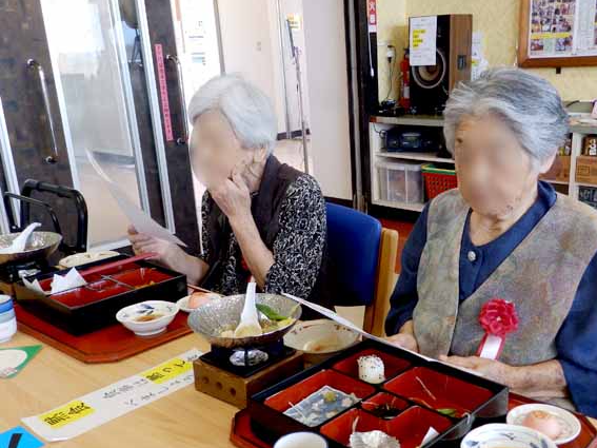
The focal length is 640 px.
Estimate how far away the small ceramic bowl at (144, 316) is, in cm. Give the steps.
Opposite edges: (117, 321), (179, 306)
Real span ≈ 12.5 cm
Apparent span = sqrt((179 - 117)^2 + (321 - 306)^2) = 64 px
Depth = focal length * real span / apparent span = 640 * 12.5 / 64 = 125.0 cm
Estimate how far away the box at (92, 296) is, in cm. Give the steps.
Opposite edges: (26, 308), (184, 277)
Real span ≈ 36.1 cm
Apparent span = sqrt((184 - 26)^2 + (308 - 277)^2) = 161 px
Depth = focal length * real span / apparent span = 640 * 36.1 / 161 = 143.5 cm
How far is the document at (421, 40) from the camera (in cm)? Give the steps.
Opposite edges: (422, 16), (422, 66)
Real span ≈ 33.2 cm
Apparent span = 66 - 16 = 50 px
Depth = focal length * real span / apparent span = 640 * 33.2 / 50 = 425.0 cm
